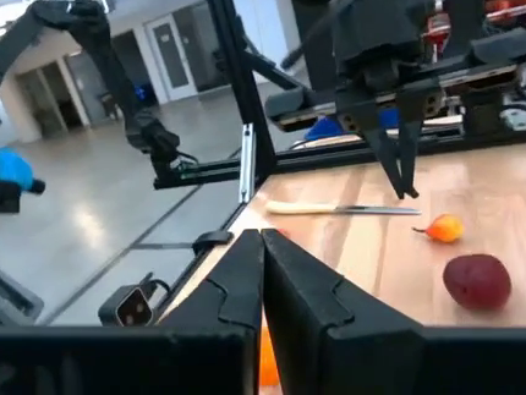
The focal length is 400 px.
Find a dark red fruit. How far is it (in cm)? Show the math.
Position in the image: (477, 280)
Edge pixels: (477, 254), (477, 310)
Size in pixels = 310 - 254 = 56 px
Physical size ~ 4.3 cm
Depth = focal length * physical size / size in pixels = 400 * 4.3 / 56 = 30.7 cm
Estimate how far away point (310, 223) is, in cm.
54.6
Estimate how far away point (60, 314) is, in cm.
212.9
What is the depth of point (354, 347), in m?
0.048
